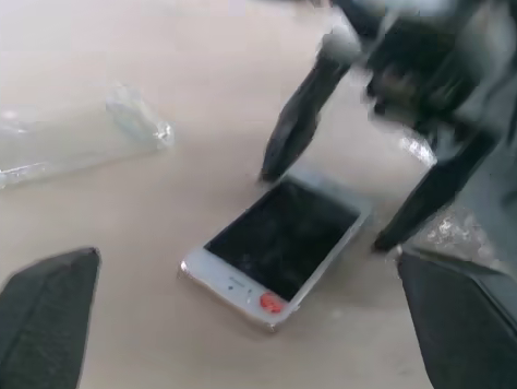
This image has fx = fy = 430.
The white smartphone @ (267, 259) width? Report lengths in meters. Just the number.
0.05
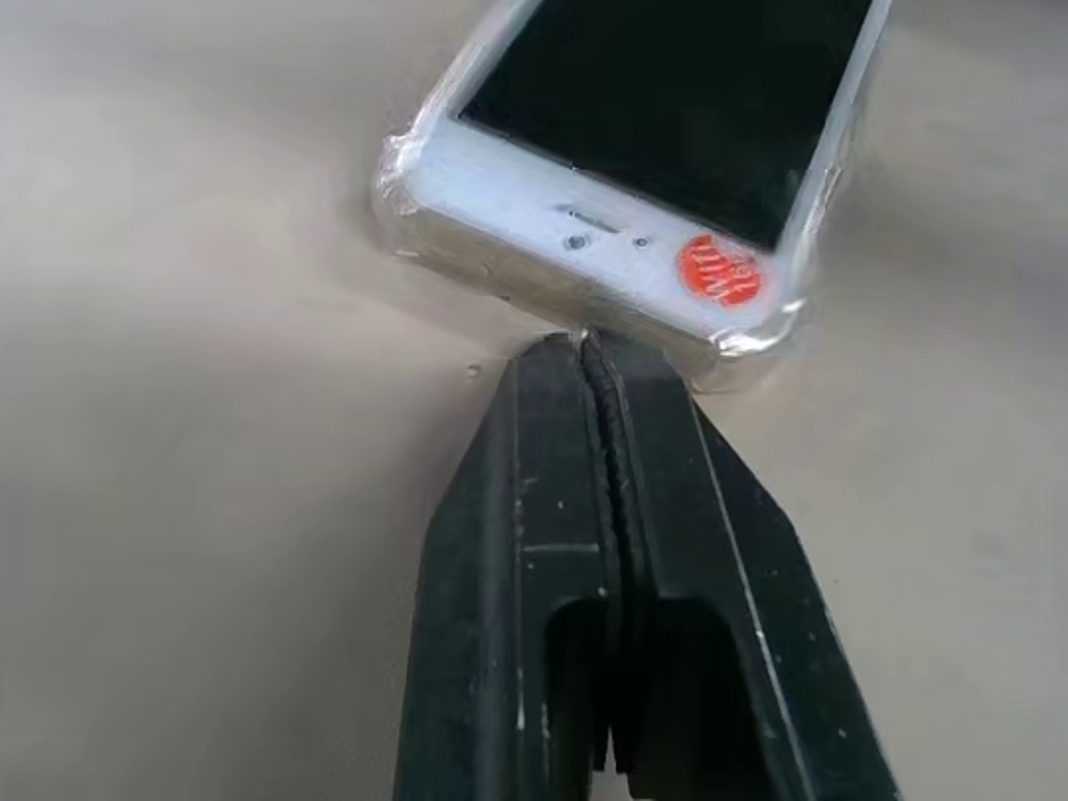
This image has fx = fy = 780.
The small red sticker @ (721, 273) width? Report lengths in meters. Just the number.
0.01
